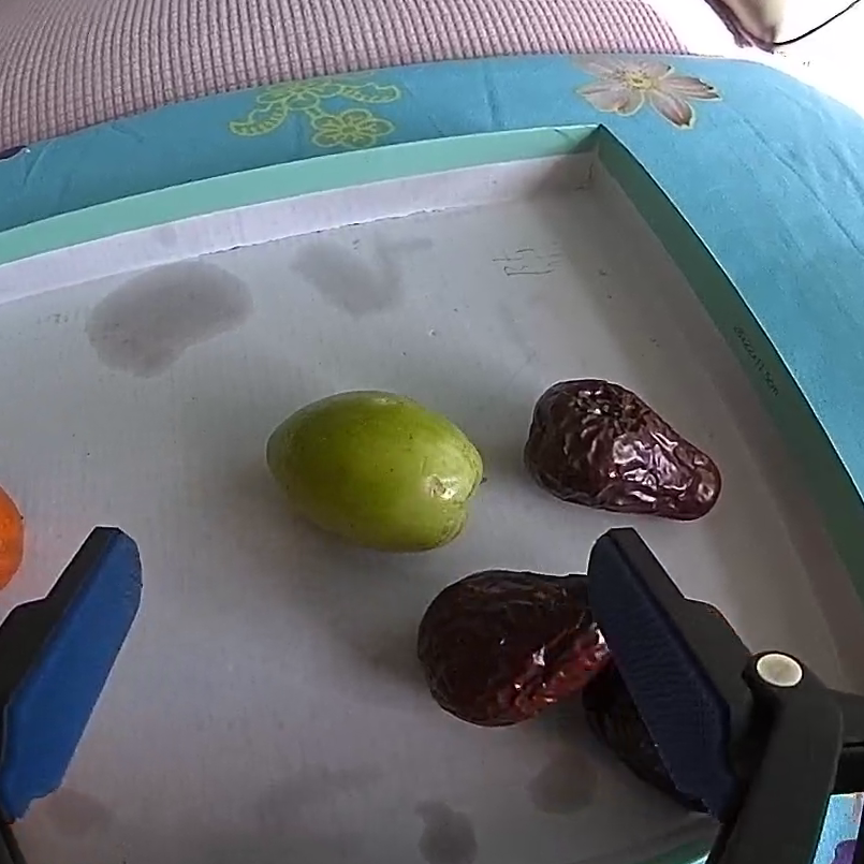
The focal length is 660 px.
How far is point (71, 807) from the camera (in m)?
0.127
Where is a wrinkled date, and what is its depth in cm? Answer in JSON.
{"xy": [598, 448], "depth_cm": 14.9}
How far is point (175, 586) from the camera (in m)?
0.165
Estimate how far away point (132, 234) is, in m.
0.232
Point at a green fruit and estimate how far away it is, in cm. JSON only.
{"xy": [371, 467], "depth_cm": 14.5}
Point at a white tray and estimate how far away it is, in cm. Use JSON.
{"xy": [269, 792], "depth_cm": 13.1}
